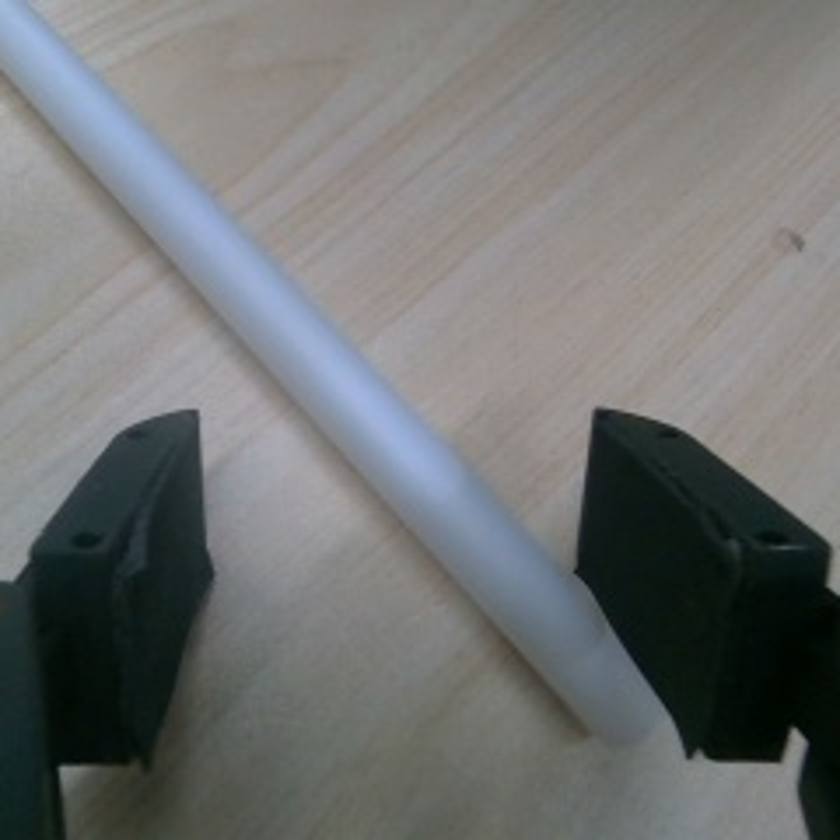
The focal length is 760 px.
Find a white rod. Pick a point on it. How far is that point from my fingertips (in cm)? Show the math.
Where the fingertips would meet: at (387, 471), depth ≈ 11.4 cm
White rod: at (537, 600), depth ≈ 10.8 cm
Forward = object depth − fingertip depth = 10.8 − 11.4 = -0.6 cm
Right of the fingertips ≈ 2.1 cm
Down from the fingertips ≈ 1.8 cm
Distance = √(forward² + right² + down²) = √((-0.6)² + 2.1² + 1.8²) = 2.8 cm
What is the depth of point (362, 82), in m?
0.152
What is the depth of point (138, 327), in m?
0.124
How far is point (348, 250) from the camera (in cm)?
13.6
